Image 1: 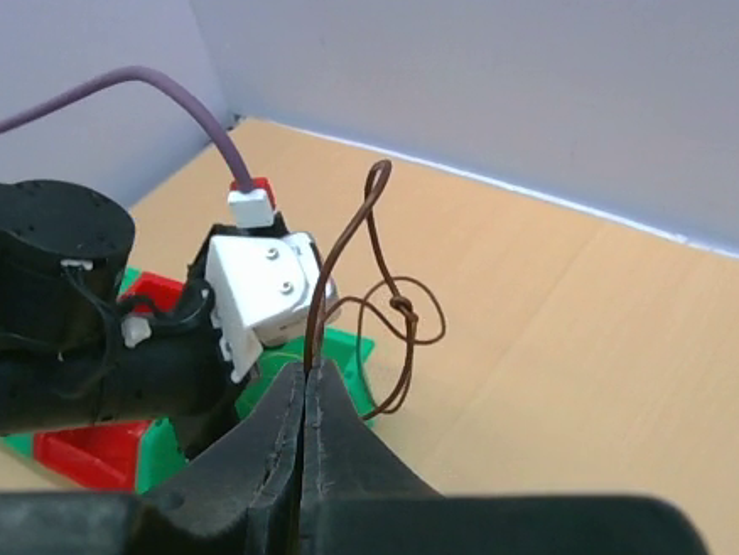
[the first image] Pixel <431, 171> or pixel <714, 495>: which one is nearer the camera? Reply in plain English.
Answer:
Pixel <714, 495> is in front.
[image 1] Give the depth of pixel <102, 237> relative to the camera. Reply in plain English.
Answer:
Estimated at 27.2 cm.
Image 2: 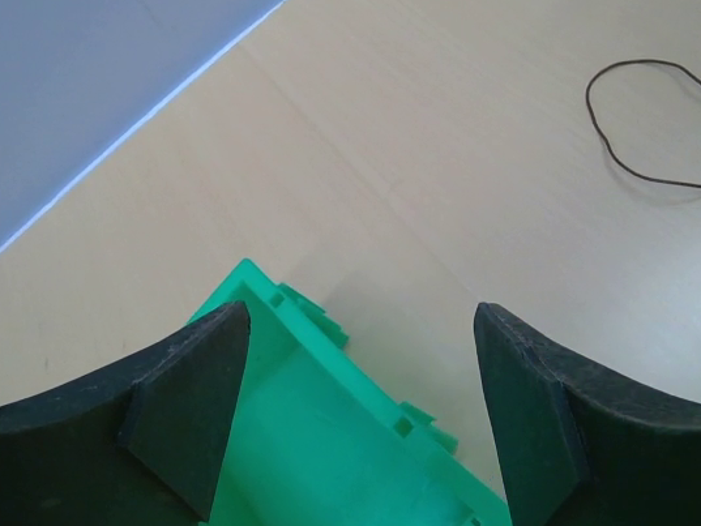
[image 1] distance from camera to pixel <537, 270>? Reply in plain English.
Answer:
61.6 cm.
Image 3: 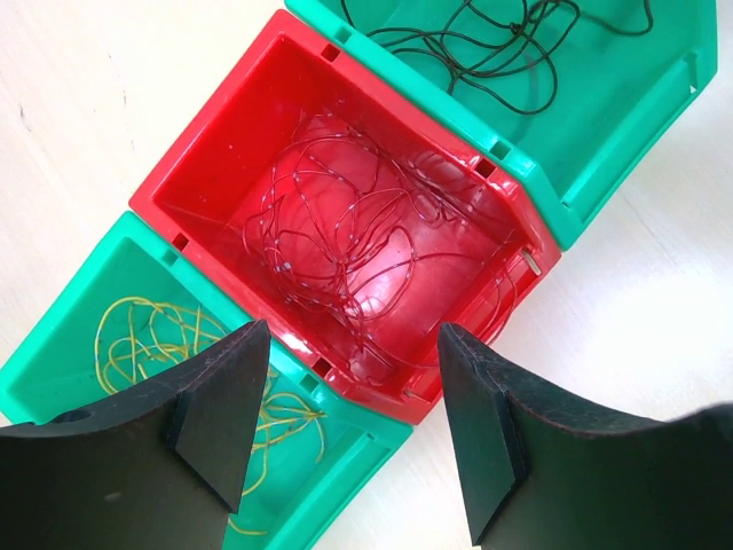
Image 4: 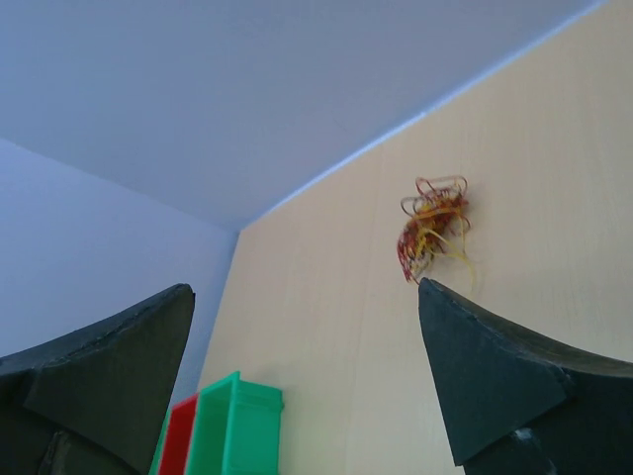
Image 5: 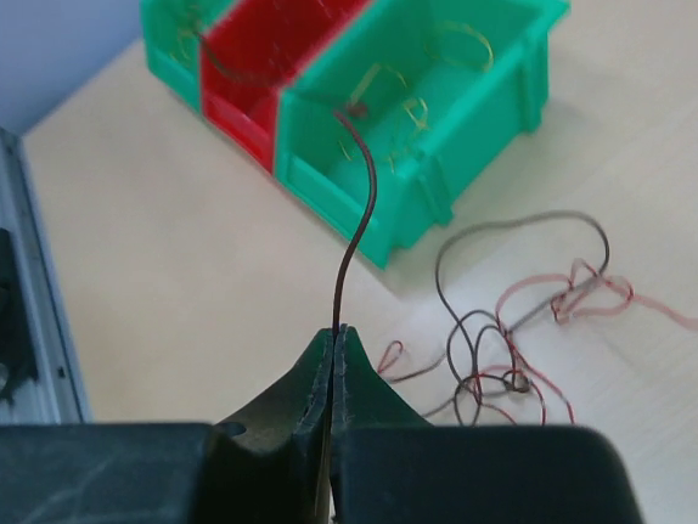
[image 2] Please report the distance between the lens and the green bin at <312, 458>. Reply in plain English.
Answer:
Roughly 29.3 cm from the viewpoint.
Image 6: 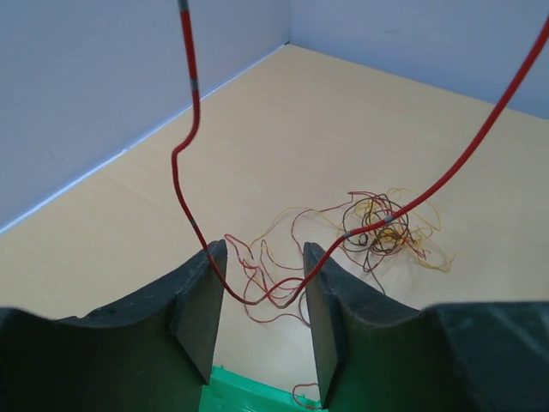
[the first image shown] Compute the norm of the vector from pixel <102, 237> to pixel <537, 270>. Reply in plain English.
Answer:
About 43.3 cm.
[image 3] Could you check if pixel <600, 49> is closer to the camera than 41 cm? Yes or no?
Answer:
Yes
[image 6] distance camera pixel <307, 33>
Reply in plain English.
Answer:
86.7 cm from the camera.
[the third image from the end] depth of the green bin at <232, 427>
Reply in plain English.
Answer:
It's roughly 47.4 cm from the lens.
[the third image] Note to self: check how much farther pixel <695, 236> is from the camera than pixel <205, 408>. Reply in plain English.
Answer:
15.7 cm, approximately.
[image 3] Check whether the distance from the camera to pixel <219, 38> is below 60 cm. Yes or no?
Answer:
Yes
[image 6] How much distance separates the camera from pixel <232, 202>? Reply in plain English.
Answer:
I'd say 51.8 cm.
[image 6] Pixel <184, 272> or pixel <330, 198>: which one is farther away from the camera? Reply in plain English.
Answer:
Pixel <330, 198>, by depth.
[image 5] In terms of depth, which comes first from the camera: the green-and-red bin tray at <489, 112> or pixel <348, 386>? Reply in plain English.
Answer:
Pixel <348, 386> is closest.
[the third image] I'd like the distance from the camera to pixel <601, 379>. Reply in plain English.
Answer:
Estimated at 25.5 cm.
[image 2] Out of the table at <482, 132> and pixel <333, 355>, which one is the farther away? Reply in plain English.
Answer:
Looks like the table at <482, 132>.
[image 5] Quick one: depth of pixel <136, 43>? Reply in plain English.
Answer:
Estimated at 63.3 cm.
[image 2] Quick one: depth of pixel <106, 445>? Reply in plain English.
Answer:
I'd estimate 7.7 cm.
